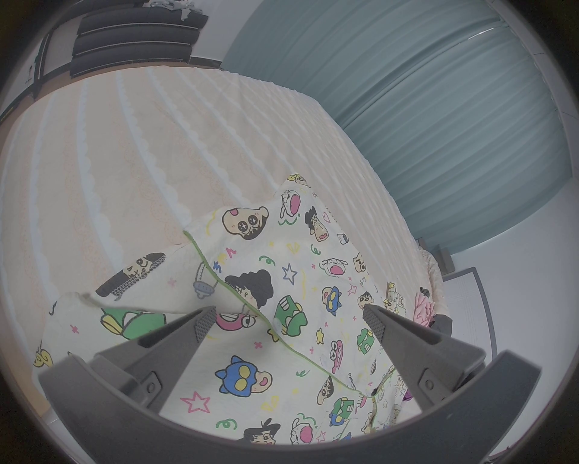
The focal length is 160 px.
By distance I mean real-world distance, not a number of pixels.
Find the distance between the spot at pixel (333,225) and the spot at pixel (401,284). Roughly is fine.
About 42 centimeters
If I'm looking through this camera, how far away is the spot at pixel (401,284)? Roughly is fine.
About 48 centimeters
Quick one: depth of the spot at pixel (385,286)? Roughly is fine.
About 38 centimeters
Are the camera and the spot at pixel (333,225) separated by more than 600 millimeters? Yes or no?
No
